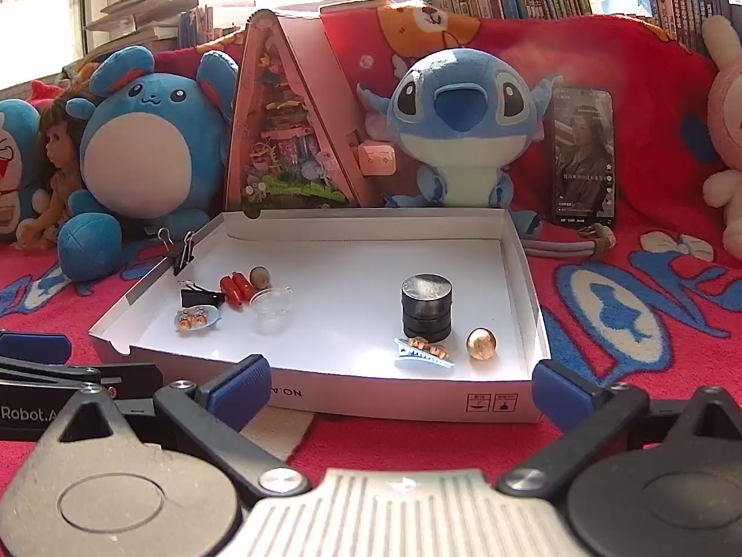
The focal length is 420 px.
Q1. Please say whether the black round lid @ (427, 292) is too wide for gripper fingers that open to 2.2 inches.
(1) Yes (2) No
A1. 2

Q2. To move the white box @ (346, 264) onto the spot where the black round lid @ (427, 292) is, which way and how far in camera left/right, up/down and forward/back?
(1) 2.6 inches to the right, 0.7 inches down, 4.2 inches back (2) 2.6 inches to the left, 0.7 inches down, 4.2 inches back
A2. 1

